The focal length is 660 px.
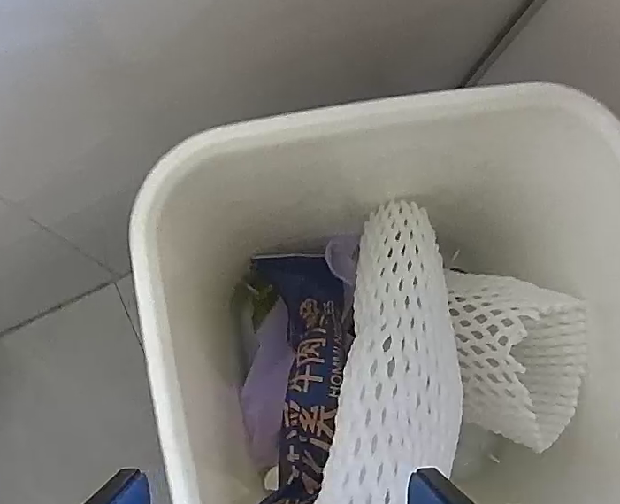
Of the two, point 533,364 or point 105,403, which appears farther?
point 105,403

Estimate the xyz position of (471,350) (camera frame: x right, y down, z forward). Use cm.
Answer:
(7.9, 4.6, 30.3)

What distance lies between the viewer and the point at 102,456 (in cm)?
57.2

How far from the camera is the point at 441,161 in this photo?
312mm

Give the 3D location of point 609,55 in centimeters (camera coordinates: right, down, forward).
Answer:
(16.4, -11.0, 31.5)

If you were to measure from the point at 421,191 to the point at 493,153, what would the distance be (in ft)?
0.18

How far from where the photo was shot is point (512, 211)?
1.055 ft

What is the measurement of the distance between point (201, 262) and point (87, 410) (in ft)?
1.06

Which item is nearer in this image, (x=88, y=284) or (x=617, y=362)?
(x=617, y=362)

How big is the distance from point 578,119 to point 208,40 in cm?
16.1

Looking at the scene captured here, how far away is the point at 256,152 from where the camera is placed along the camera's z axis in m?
0.27

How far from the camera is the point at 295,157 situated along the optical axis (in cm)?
28.1

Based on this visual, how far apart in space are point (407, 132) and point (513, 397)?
0.13 metres

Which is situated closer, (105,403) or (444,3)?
(444,3)

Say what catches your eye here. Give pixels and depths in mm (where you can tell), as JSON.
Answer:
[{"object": "long white foam net sleeve", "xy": [394, 384]}, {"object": "blue snack wrapper", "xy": [293, 438]}, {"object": "white trash bin", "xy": [152, 296], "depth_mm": 243}]

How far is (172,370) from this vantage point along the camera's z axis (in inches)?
9.42

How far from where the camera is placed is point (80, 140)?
0.30 metres

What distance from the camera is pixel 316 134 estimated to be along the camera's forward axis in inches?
10.40
